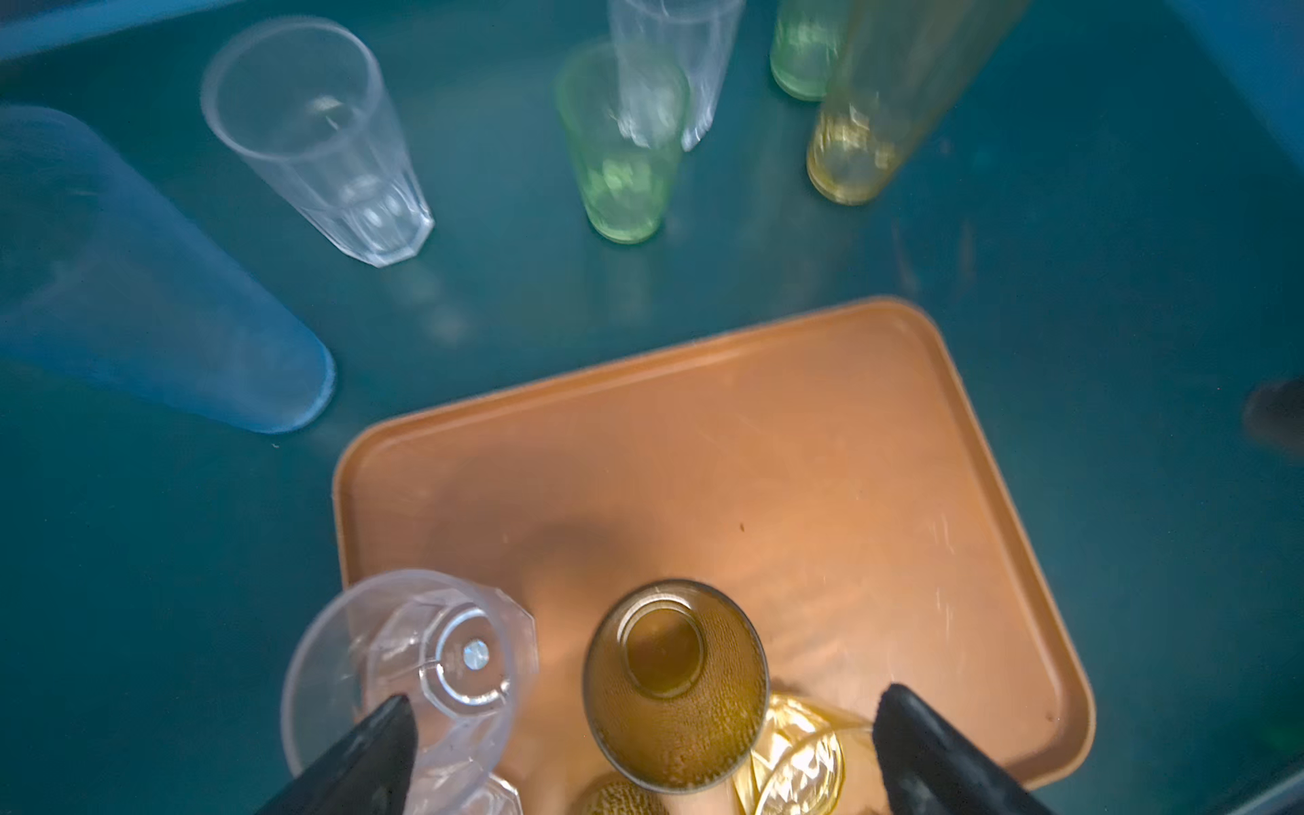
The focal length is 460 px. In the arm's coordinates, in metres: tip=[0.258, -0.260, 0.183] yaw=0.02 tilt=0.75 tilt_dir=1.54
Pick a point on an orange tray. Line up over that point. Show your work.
Orange tray: pixel (771, 462)
Where the gripper would land: (623, 637)
Error right in the picture ≈ 0.091 m
Error up in the picture ≈ 0.092 m
Picture right, in the arm's axes = (cos(yaw), sin(yaw)) = (cos(0.02), sin(0.02)) = (1.000, 0.020)
Picture up, in the arm's axes = (-sin(yaw), cos(yaw)) = (-0.020, 1.000)
Move = error right × picture right + error up × picture up = 0.091 × (1.000, 0.020) + 0.092 × (-0.020, 1.000) = (0.089, 0.094) m
New position = tip + move = (0.258, -0.260) + (0.089, 0.094) = (0.347, -0.166) m
Distance to move = √(0.089² + 0.094²) = 0.129 m
Already lined up (within 0.02 m)? 0.129 ≥ 0.02, so no
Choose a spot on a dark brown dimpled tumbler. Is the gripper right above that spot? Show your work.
Dark brown dimpled tumbler: pixel (676, 674)
Where the gripper would land: (623, 637)
Error right in the picture ≈ 0.029 m
Error up in the picture ≈ -0.018 m
Picture right, in the arm's axes = (cos(yaw), sin(yaw)) = (cos(0.02), sin(0.02)) = (1.000, 0.020)
Picture up, in the arm's axes = (-sin(yaw), cos(yaw)) = (-0.020, 1.000)
Move = error right × picture right + error up × picture up = 0.029 × (1.000, 0.020) + (-0.018) × (-0.020, 1.000) = (0.029, -0.017) m
New position = tip + move = (0.258, -0.260) + (0.029, -0.017) = (0.287, -0.277) m
Distance to move = √(0.029² + (-0.017)²) = 0.034 m
Lined up (within 0.02 m)? 0.034 ≥ 0.02, so no
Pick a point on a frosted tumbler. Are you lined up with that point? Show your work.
Frosted tumbler: pixel (337, 148)
Where the gripper would land: (623, 637)
Error right in the picture ≈ -0.143 m
Error up in the picture ≈ 0.220 m
Picture right, in the arm's axes = (cos(yaw), sin(yaw)) = (cos(0.02), sin(0.02)) = (1.000, 0.020)
Picture up, in the arm's axes = (-sin(yaw), cos(yaw)) = (-0.020, 1.000)
Move = error right × picture right + error up × picture up = -0.143 × (1.000, 0.020) + 0.220 × (-0.020, 1.000) = (-0.147, 0.217) m
New position = tip + move = (0.258, -0.260) + (-0.147, 0.217) = (0.111, -0.043) m
Distance to move = √((-0.147)² + 0.217²) = 0.262 m
Lined up (within 0.02 m)? 0.262 ≥ 0.02, so no
